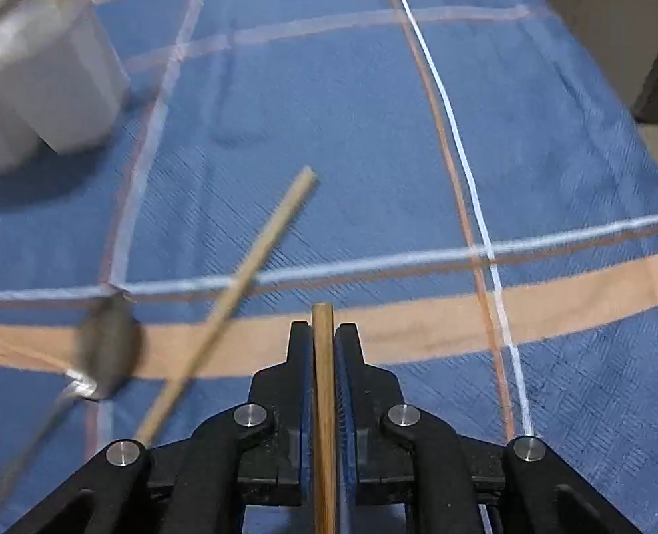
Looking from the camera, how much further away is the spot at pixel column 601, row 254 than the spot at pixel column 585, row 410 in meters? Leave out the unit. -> 0.028
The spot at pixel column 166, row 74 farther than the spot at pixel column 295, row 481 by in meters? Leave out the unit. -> 0.199
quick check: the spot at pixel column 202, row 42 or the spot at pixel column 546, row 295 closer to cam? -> spot at pixel column 546, row 295
